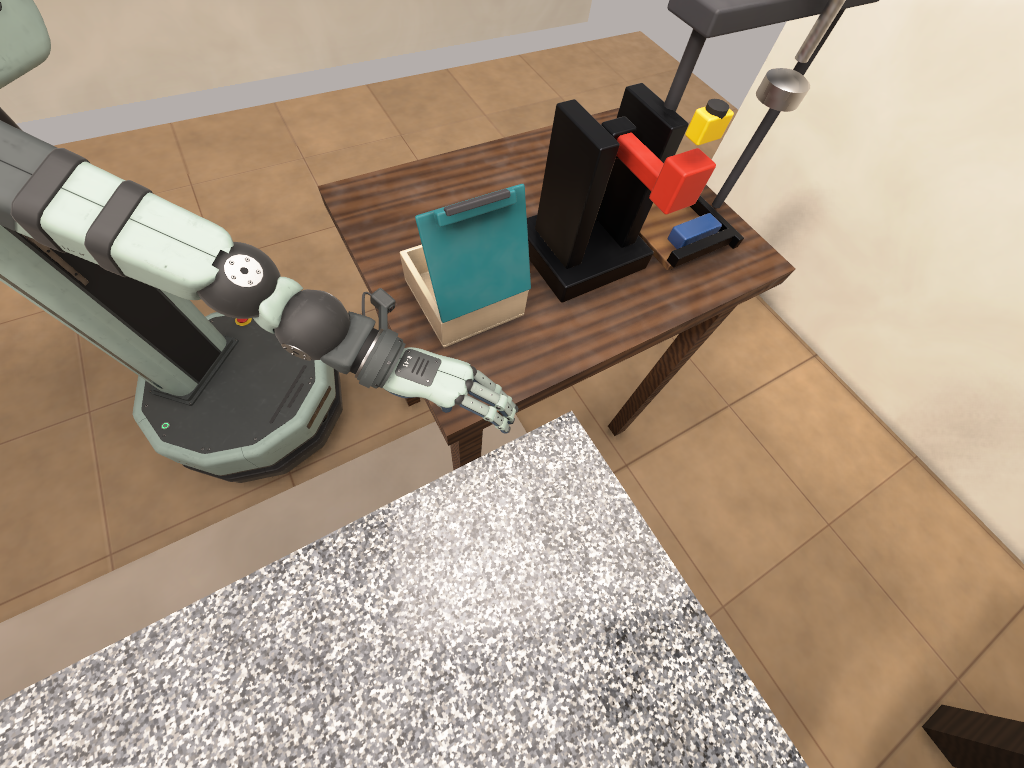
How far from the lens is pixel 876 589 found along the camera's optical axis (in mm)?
1340

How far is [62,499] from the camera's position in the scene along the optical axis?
4.114ft

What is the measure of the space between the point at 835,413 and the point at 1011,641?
32.12 inches

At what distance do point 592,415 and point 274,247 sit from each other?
1490mm

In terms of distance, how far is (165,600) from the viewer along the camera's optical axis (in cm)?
115.3

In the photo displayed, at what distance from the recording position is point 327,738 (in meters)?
0.37

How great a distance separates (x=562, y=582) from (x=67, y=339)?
1.98 m

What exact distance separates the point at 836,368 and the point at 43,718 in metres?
2.22

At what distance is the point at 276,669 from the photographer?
1.275ft

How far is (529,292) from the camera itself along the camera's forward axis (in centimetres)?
68.7

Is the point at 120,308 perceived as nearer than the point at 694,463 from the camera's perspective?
Yes

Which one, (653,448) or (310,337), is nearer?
(310,337)

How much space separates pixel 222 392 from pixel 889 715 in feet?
6.89

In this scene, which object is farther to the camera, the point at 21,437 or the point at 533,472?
the point at 21,437

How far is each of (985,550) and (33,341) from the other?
3.38 m

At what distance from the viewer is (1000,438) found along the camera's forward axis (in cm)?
134.1

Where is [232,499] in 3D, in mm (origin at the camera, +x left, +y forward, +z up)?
(864, 1296, -357)

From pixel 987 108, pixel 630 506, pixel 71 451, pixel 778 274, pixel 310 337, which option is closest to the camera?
pixel 310 337

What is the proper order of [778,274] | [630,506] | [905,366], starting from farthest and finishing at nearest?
[905,366] > [778,274] > [630,506]

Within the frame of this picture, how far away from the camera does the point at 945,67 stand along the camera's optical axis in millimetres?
1125

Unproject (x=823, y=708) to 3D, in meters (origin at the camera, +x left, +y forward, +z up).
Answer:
(-0.876, 1.178, -0.913)

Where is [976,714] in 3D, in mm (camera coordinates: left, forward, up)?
(-1240, 1118, -882)

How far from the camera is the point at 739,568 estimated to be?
1.33 m
